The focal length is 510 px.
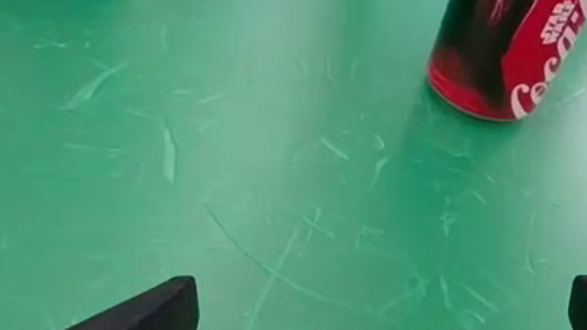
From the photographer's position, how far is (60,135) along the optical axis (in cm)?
23.4

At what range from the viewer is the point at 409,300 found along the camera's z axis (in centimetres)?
19.0

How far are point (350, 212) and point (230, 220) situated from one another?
5.1 cm

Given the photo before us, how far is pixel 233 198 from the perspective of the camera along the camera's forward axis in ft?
0.718

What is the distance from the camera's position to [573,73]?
13.15 inches

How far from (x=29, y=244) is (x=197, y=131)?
8.9 cm

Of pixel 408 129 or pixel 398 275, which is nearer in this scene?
pixel 398 275

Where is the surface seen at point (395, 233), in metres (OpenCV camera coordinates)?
(0.044, 0.030, 0.215)

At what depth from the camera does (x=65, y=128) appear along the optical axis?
0.238m

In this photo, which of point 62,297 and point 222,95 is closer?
point 62,297

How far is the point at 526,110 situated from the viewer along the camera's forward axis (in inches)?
10.48

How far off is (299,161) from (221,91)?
62 millimetres

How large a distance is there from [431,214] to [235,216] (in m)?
0.087

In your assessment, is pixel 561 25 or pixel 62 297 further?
pixel 561 25

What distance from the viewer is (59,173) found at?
0.714ft

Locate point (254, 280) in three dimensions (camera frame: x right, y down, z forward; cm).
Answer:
(-1.4, 4.3, 18.9)

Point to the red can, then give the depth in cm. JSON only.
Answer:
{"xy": [523, 18], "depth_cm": 23.3}

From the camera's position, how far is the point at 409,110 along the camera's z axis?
281 millimetres
